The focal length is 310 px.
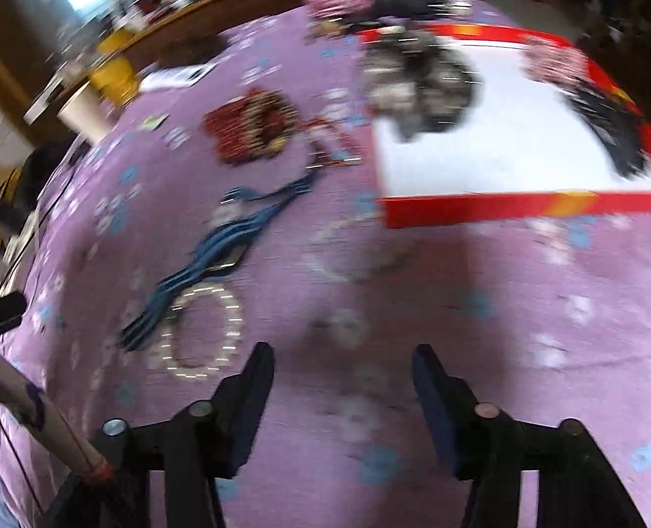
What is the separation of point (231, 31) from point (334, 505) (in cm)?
72.2

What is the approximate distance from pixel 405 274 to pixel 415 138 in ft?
0.367

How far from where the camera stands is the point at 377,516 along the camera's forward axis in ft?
0.395

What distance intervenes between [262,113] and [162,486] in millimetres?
295

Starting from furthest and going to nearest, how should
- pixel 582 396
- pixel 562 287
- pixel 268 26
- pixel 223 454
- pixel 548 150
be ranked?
pixel 268 26 > pixel 548 150 > pixel 562 287 > pixel 582 396 > pixel 223 454

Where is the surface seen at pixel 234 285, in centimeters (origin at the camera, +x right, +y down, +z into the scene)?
(-6.3, 1.4, 20.5)

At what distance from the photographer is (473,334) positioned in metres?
0.153

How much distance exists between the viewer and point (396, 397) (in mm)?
149

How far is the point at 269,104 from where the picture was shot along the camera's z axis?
0.236 metres

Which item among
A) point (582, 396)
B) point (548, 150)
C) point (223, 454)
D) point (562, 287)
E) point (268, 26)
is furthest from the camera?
point (268, 26)

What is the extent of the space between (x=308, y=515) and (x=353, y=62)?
1.377 feet

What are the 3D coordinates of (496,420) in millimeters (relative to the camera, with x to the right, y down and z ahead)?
(46, 42, 66)

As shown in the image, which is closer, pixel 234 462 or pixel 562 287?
pixel 234 462

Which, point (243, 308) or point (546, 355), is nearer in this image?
point (546, 355)

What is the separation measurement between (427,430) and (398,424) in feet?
0.052

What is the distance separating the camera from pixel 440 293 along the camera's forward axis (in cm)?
16.8

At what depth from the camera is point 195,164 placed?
0.928 ft

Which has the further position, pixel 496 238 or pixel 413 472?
pixel 496 238

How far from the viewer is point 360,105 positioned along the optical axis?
263mm

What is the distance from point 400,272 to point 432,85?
0.136 meters

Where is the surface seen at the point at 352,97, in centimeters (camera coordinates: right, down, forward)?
(2.4, -16.4, 27.2)

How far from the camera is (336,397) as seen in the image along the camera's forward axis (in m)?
0.157

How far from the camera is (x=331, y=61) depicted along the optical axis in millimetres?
321
